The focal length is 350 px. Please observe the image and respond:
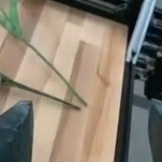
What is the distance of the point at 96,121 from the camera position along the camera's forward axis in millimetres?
566

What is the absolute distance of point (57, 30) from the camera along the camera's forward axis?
67.1 cm

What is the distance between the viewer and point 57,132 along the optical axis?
0.533 m

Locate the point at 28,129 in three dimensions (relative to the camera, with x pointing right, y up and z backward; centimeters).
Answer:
(-1.4, -1.3, -9.1)

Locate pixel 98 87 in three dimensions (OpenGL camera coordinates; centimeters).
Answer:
(2.9, -1.1, -61.0)

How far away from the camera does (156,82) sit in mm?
838

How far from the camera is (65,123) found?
54.7cm

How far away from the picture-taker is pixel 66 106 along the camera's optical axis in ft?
1.860

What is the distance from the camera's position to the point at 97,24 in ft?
2.348

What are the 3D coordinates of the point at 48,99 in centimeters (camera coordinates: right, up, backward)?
(-5.3, -2.9, -56.6)

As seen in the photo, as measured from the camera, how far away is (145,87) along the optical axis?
0.862 metres

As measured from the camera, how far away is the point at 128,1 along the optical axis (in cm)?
75.8
